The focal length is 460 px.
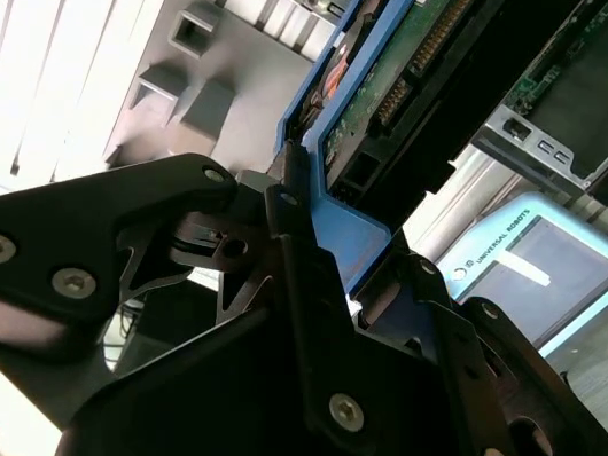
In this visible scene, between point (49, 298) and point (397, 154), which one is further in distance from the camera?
point (397, 154)

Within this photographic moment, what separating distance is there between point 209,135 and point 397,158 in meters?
0.211

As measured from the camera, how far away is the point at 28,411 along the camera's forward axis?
2.55 inches

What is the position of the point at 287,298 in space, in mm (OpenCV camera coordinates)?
(-3, 13, 85)

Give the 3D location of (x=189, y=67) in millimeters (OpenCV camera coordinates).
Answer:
(-107, -151, 424)

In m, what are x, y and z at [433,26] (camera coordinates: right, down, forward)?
(0.034, -0.053, 0.119)

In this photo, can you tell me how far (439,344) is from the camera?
95mm

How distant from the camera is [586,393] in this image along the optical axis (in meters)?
2.004

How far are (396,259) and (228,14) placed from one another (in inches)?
13.63

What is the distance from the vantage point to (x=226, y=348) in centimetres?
7.7

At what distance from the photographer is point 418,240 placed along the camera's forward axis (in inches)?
21.29

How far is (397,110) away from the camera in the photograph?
0.422 ft

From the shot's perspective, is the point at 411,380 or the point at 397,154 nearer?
the point at 411,380

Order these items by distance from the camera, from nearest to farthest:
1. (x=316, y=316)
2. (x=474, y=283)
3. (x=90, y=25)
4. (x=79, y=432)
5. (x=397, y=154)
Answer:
(x=79, y=432)
(x=316, y=316)
(x=397, y=154)
(x=90, y=25)
(x=474, y=283)

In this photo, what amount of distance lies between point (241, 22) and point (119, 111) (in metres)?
0.152

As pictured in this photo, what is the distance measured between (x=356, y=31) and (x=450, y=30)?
0.275 ft

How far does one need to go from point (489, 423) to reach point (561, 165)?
0.276 meters

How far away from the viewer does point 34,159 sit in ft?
1.570

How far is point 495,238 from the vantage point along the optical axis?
1.638ft

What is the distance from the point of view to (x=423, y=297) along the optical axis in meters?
0.117

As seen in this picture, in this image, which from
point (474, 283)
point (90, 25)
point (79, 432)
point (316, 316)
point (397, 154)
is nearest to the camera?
point (79, 432)

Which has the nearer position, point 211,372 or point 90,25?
point 211,372
